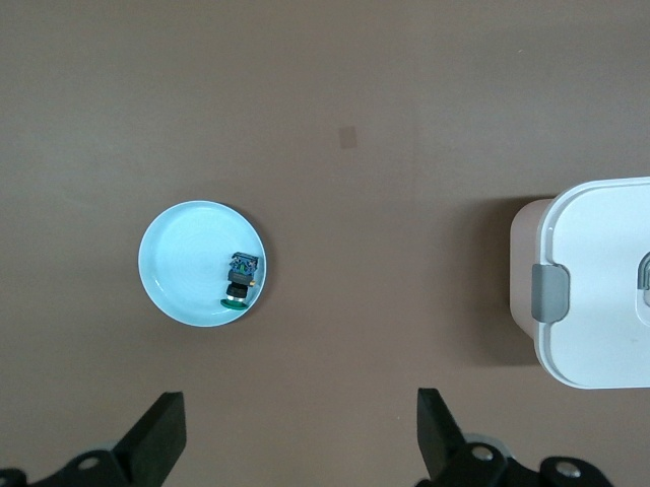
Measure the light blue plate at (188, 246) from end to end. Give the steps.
True size ≈ 18.4 cm
Endpoints: (138, 263), (265, 263)
Size in pixels = 265 - 138 = 127 px
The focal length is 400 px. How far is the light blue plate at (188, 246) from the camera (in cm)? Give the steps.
Distance = focal length × true size / size in pixels = 400 × 18.4 / 127 = 58.0 cm
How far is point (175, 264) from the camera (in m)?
0.578
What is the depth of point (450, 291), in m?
0.582
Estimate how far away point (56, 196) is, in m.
0.569
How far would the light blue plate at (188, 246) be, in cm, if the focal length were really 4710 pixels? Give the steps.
Distance = focal length × true size / size in pixels = 4710 × 18.4 / 127 = 682.4 cm
